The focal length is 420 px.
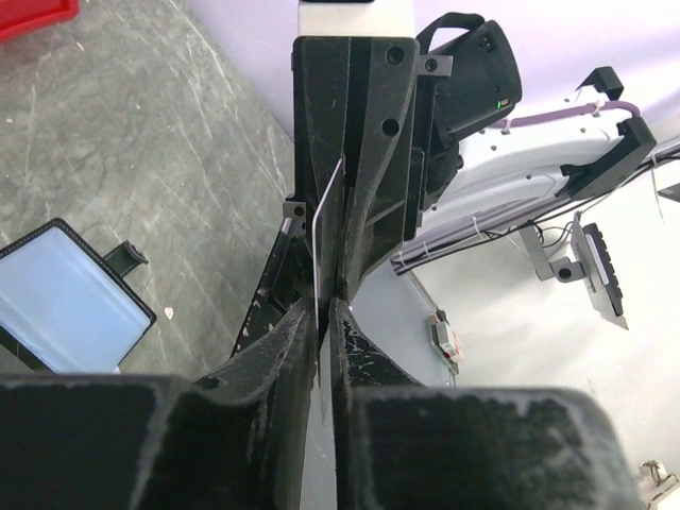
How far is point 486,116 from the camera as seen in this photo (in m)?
0.273

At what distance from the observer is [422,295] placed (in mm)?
973

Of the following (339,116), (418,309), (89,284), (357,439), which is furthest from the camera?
(418,309)

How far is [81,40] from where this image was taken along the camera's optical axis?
0.387 m

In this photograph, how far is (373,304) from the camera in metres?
0.717

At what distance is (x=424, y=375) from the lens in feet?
2.598

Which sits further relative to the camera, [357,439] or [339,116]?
[339,116]

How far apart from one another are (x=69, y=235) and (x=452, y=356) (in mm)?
810

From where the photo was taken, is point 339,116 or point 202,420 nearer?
point 202,420

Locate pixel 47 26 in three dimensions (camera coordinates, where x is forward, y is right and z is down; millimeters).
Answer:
(327, -232, -184)

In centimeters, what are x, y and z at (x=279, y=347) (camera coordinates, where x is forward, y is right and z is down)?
(9.6, -1.4, 2.1)

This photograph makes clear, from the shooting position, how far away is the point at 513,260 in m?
1.010

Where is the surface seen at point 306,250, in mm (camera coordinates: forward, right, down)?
(548, -43, -10)

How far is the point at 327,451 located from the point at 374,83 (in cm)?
39.6

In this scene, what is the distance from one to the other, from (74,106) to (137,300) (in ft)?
0.584

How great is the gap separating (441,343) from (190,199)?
0.639 m

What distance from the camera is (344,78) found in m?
0.182

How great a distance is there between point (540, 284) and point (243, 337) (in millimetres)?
852

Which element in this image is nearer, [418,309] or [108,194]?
[108,194]

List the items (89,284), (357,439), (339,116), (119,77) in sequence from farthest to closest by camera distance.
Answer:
1. (119,77)
2. (89,284)
3. (339,116)
4. (357,439)

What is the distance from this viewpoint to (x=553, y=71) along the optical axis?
2.166ft

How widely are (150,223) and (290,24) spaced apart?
43.4cm

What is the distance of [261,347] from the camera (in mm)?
96
